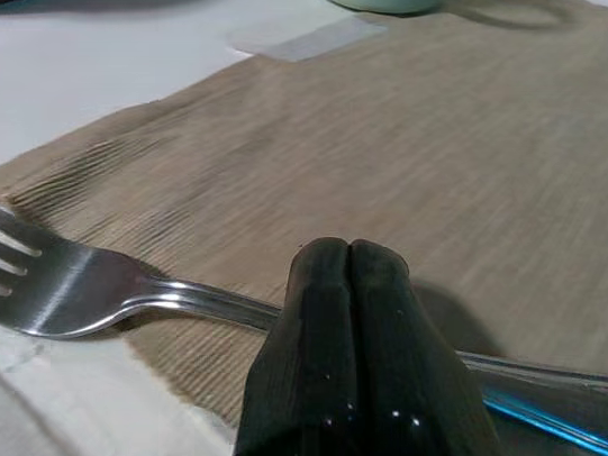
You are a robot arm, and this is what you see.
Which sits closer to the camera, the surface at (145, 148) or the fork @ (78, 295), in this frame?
fork @ (78, 295)

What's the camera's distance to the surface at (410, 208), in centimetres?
14.5

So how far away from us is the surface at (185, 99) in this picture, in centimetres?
17.7

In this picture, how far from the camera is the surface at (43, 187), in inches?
5.4

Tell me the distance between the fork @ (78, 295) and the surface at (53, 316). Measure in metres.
0.007

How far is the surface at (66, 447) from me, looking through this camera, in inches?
3.6

